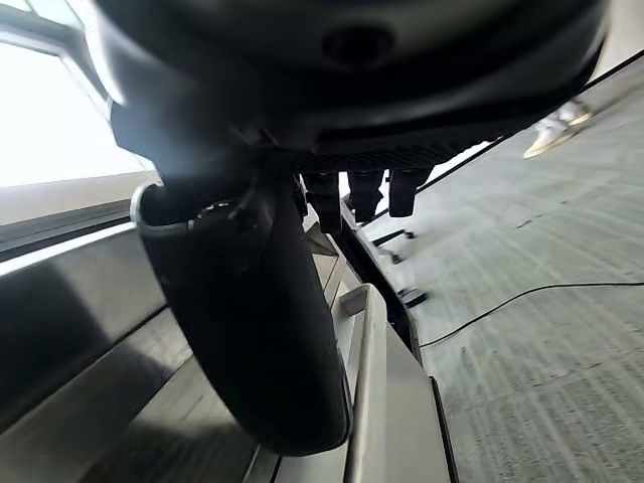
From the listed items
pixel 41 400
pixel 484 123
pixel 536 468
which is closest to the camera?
pixel 484 123

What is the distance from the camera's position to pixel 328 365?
8.4cm

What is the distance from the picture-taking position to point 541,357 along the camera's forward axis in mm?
683

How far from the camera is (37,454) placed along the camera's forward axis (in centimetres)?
7.3

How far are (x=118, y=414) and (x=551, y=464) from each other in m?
0.693

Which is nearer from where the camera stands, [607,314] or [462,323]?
[607,314]

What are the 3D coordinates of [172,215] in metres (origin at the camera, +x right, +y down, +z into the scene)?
(-0.032, -0.008, 0.066)

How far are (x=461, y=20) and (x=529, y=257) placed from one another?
1197mm

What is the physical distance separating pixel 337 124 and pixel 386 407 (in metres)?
0.143

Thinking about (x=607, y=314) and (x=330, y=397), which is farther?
(x=607, y=314)

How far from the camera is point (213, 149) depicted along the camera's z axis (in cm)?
5.9

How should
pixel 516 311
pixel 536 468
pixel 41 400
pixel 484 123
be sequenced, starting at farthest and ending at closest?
1. pixel 516 311
2. pixel 536 468
3. pixel 41 400
4. pixel 484 123

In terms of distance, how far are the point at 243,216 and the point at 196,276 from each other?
15mm

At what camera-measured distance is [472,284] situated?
1102mm

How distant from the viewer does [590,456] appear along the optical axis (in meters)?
0.487

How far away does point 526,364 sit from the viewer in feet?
2.268

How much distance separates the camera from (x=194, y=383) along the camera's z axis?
0.110 metres

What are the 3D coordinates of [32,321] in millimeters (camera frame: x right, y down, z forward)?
(-94, 23, 99)

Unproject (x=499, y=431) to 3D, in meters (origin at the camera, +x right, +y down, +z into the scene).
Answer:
(0.358, 0.360, 0.608)

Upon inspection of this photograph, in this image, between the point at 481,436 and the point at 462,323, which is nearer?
the point at 481,436

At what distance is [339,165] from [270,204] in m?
0.018

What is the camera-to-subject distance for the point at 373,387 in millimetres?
144

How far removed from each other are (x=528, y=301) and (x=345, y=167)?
3.255 ft
